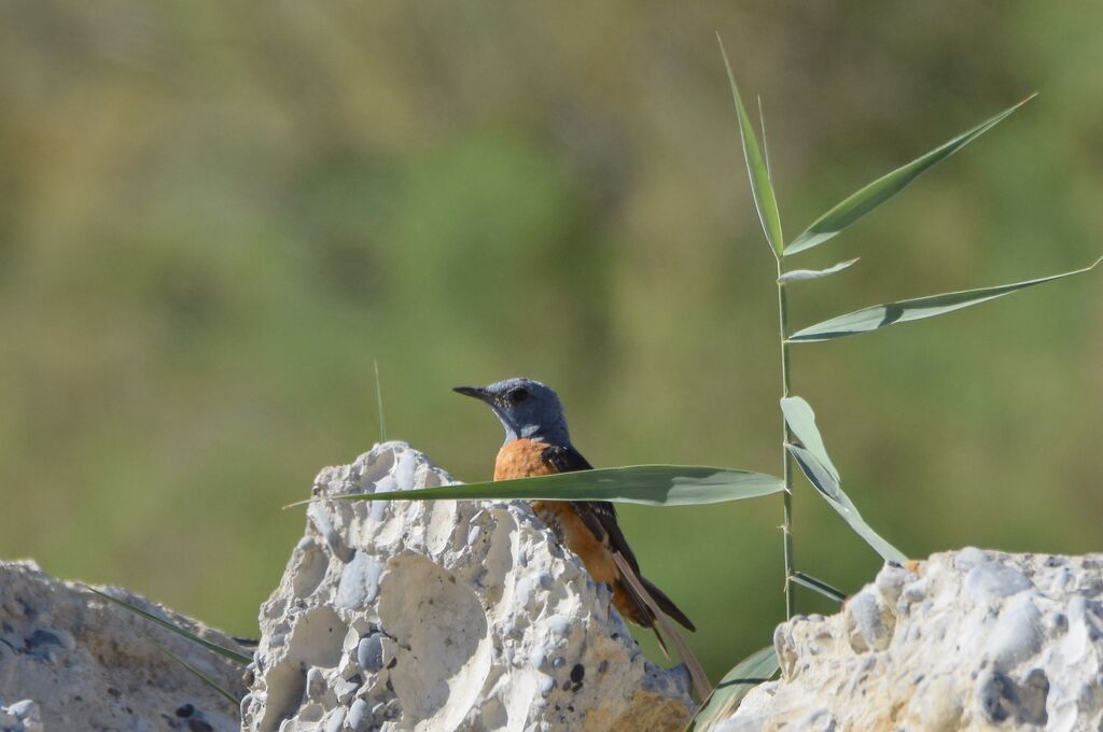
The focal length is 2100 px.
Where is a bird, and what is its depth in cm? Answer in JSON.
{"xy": [564, 516], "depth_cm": 118.0}
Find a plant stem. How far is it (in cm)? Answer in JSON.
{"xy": [787, 439], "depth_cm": 94.7}
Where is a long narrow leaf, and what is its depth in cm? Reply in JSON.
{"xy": [605, 489], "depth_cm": 90.3}
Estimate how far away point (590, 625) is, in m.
0.909
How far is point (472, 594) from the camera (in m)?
0.946
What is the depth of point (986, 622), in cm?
77.3
